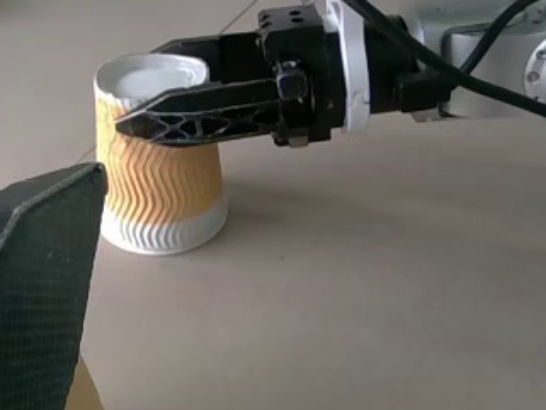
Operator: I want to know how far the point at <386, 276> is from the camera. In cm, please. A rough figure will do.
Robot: The point at <386, 276> sits about 34 centimetres away.
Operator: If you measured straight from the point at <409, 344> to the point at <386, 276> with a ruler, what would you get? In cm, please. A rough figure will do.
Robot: roughly 4 centimetres
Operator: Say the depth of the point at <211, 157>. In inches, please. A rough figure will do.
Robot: The depth is 13 inches.
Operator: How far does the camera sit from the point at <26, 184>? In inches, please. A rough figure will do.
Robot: About 3 inches from the camera.
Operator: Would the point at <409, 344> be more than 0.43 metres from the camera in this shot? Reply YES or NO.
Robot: NO.
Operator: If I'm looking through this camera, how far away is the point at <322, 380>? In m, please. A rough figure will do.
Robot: The point at <322, 380> sits about 0.29 metres away.
